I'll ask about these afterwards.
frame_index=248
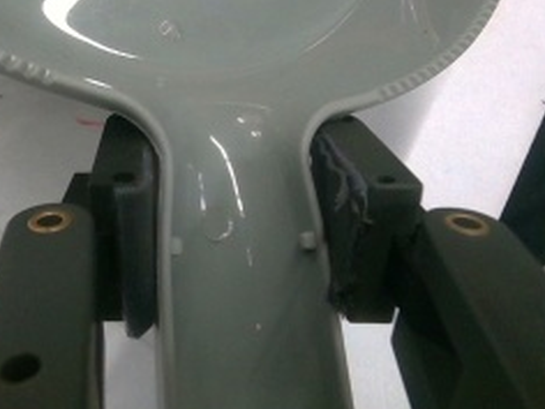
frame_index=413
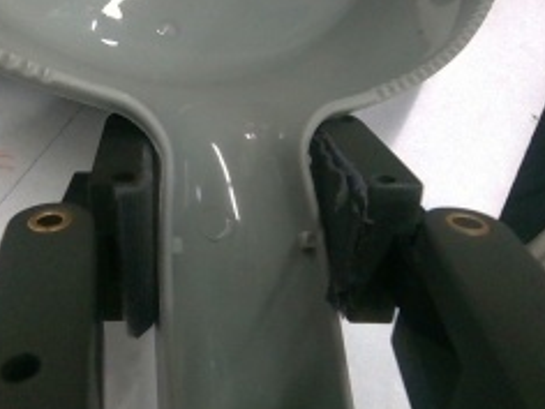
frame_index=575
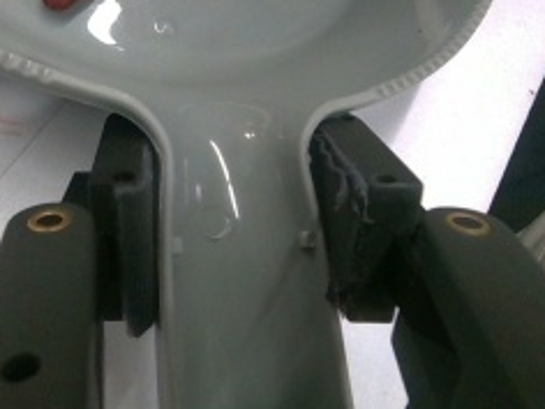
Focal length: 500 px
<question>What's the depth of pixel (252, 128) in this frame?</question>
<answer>8.9cm.</answer>
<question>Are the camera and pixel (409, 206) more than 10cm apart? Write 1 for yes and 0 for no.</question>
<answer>0</answer>
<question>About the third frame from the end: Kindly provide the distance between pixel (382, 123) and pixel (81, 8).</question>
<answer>Looks like 10.3cm.</answer>
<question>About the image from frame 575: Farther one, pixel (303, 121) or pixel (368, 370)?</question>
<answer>Pixel (368, 370), it's more distant.</answer>
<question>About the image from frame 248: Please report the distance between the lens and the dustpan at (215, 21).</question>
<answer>The dustpan at (215, 21) sits about 11.1cm away.</answer>
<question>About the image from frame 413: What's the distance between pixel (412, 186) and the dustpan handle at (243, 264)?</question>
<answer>Looks like 2.8cm.</answer>
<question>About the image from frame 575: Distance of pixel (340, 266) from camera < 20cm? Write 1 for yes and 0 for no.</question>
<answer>1</answer>
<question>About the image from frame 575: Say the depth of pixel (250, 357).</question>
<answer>Depth: 7.4cm.</answer>
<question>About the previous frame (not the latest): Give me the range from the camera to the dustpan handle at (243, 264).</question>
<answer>Roughly 8.1cm from the viewpoint.</answer>
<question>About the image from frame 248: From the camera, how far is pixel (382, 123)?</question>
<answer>16.8cm, roughly.</answer>
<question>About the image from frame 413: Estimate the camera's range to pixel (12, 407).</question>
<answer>Estimated at 4.4cm.</answer>
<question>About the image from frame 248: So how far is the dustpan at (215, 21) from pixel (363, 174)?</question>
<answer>Estimated: 5.4cm.</answer>
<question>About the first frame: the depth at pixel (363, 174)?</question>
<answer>8.0cm or so.</answer>
